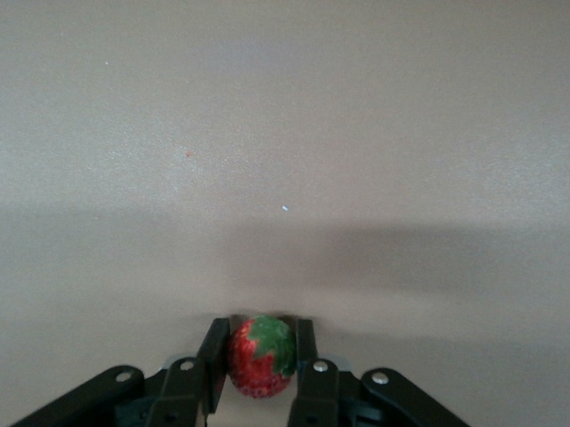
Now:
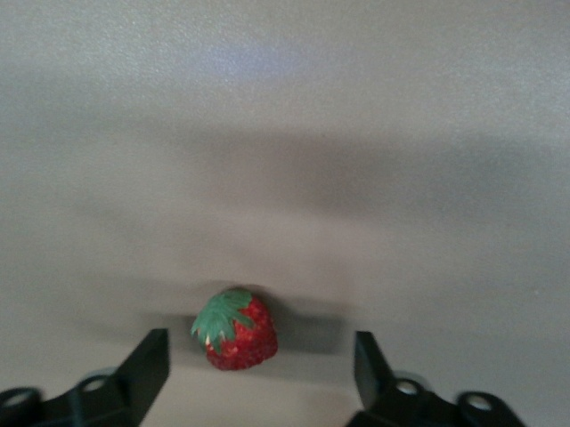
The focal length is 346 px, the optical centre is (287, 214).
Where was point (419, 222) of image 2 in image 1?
out of view
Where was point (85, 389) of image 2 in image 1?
on the gripper
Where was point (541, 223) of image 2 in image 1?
out of view
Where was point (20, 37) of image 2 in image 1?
[277, 262]
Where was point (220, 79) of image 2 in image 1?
[438, 280]
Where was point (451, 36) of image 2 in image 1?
out of view
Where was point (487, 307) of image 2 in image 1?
out of view
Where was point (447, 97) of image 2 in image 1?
out of view
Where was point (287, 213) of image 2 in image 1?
[502, 386]
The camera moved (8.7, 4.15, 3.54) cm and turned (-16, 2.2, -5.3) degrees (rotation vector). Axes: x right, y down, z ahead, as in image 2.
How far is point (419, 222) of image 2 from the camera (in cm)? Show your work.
Same point in image 1: out of view, so can't triangulate
Depth by eye ≈ 14.1 cm
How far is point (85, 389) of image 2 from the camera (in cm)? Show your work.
Same point in image 1: it moves with the camera, so can't triangulate
Depth by eye ≈ 10.4 cm
